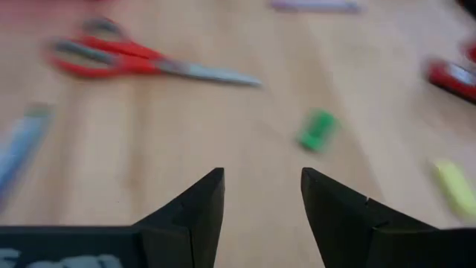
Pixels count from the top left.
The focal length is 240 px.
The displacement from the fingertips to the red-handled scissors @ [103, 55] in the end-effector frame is 134 mm to the left, 47 mm up and 133 mm forward.
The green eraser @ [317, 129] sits 120 mm from the gripper's fingertips.
